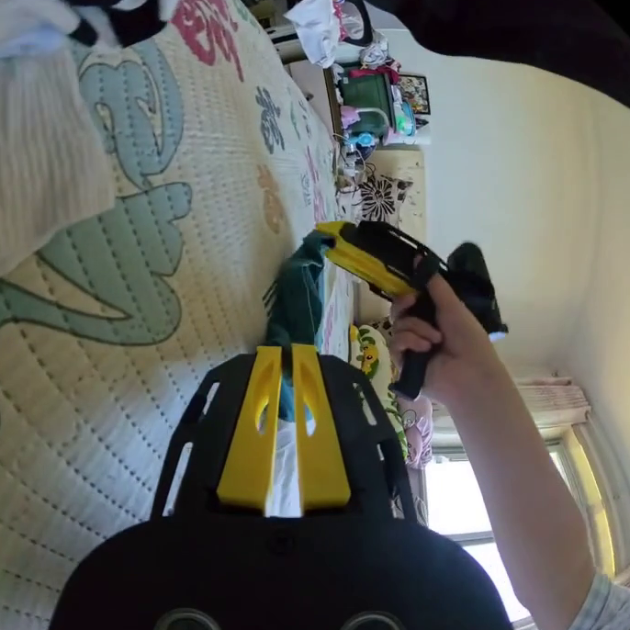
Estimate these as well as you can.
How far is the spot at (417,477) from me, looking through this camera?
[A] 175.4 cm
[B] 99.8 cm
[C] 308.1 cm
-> A
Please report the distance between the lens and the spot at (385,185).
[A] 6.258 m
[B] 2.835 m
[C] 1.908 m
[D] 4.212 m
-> C
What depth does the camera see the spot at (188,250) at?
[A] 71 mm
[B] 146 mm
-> B
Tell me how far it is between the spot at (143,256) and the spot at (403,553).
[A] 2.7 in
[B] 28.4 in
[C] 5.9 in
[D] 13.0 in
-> C
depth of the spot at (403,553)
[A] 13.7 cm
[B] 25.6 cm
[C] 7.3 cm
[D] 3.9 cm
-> D
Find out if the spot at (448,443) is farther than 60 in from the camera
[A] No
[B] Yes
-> B
